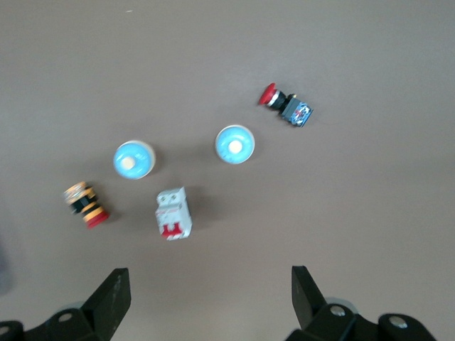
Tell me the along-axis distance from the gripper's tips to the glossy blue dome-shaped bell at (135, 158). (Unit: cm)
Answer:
Looks like 27.8 centimeters.
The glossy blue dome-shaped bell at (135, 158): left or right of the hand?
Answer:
It's left for the glossy blue dome-shaped bell at (135, 158).
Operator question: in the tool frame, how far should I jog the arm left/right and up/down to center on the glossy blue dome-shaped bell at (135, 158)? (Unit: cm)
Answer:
Aligning the claw with the glossy blue dome-shaped bell at (135, 158) in the gripper's frame takes 13.4 centimeters left and 4.9 centimeters up.
